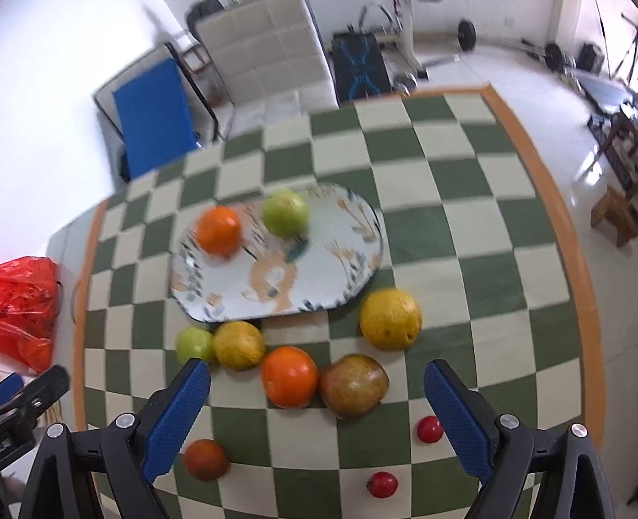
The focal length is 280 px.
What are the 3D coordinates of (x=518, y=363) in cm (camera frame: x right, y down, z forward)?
(22.4, 11.0, 24.0)

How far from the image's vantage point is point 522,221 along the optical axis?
0.29m

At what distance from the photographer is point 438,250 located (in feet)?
1.01

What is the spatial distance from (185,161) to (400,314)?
0.46m

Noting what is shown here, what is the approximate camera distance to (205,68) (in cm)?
145.1

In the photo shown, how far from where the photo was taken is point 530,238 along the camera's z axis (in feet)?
0.93

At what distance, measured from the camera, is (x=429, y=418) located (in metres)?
0.23

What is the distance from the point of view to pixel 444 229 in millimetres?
315

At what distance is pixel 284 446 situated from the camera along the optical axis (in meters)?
0.26

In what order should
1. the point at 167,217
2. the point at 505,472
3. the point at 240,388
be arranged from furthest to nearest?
the point at 167,217, the point at 240,388, the point at 505,472

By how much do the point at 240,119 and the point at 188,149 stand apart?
232 millimetres

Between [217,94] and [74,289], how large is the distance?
1.75 m

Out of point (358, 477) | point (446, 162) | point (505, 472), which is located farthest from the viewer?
point (446, 162)

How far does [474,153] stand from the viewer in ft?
1.13

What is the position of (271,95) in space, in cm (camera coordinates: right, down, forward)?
(-17.8, -63.9, 95.1)

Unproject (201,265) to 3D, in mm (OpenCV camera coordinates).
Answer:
(-159, 7, 362)

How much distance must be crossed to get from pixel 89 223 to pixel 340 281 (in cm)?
61.0

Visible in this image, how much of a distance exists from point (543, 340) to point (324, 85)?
101.7cm

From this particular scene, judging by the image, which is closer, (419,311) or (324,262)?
(419,311)

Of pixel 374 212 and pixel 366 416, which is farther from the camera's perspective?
pixel 374 212

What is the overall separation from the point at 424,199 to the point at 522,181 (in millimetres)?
162

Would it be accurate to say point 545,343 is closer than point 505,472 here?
No

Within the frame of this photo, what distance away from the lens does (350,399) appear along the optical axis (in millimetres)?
224
